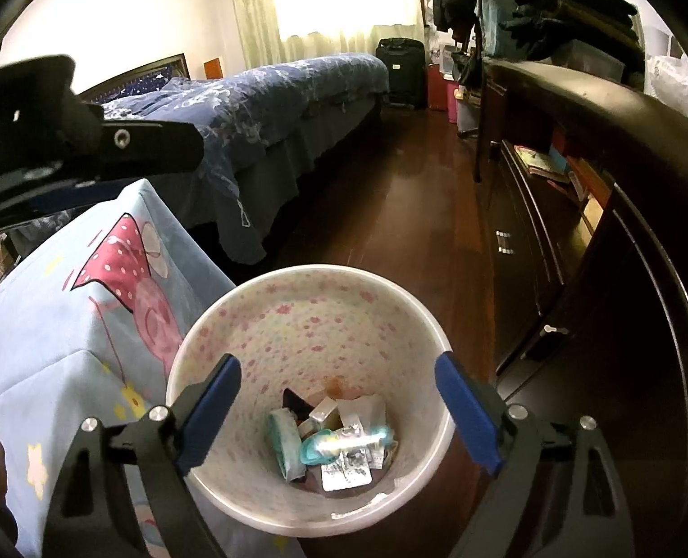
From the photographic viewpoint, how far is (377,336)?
28.1 cm

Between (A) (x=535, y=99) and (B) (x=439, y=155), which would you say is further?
(B) (x=439, y=155)

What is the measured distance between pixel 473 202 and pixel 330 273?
102.9cm

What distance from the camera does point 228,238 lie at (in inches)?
25.77

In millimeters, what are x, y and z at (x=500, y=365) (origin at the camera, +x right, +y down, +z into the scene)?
(321, 175, 481)

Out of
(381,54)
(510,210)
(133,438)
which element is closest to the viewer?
(133,438)

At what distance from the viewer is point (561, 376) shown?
235 mm

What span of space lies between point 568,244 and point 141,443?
509 mm

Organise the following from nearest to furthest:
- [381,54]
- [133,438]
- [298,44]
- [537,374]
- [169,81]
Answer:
[133,438] → [537,374] → [169,81] → [381,54] → [298,44]

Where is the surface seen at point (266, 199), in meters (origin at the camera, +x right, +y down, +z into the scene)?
(-0.219, -0.228, 0.746)

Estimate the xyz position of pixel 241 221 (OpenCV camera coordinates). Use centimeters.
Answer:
(-22.0, -12.5, 56.0)

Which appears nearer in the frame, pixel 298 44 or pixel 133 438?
pixel 133 438

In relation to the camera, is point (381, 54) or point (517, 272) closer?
point (517, 272)

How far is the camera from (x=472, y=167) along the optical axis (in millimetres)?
1284

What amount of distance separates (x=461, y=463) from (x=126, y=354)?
0.57 metres

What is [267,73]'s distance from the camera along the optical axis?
59.0 centimetres

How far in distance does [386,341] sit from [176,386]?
20.0 cm

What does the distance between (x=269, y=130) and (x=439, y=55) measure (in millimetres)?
2195

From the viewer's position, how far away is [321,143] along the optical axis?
100.6 centimetres

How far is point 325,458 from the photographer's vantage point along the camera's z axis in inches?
10.82

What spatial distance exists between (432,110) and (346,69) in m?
1.62

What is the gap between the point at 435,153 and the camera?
1438mm

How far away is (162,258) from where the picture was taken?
30.5 cm
